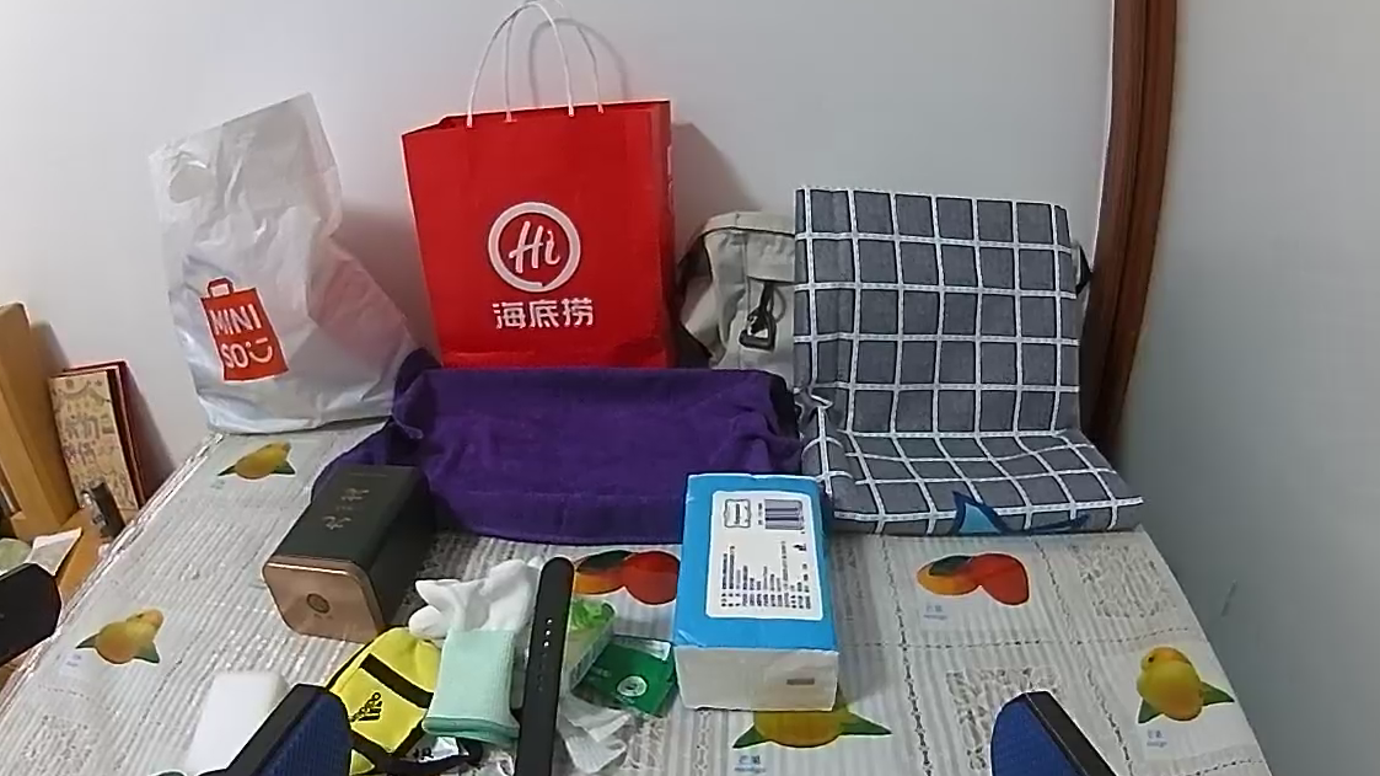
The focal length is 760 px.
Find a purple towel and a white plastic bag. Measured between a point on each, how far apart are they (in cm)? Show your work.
Purple towel: pixel (524, 453), depth ≈ 65.0 cm
White plastic bag: pixel (291, 336), depth ≈ 61.5 cm
Offset across the image ≈ 23.9 cm
Depth offset = 65.0 − 61.5 = 3.5 cm
Total distance = √(offset across the image² + depth offset²) = √(23.9² + 3.5²) = 24.2 cm
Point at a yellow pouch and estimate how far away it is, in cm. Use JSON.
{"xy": [387, 680], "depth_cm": 41.1}
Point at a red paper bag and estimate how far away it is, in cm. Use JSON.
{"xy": [544, 208], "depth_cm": 63.0}
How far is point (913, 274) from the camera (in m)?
0.603
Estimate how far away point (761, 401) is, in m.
0.630
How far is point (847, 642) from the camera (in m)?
0.458
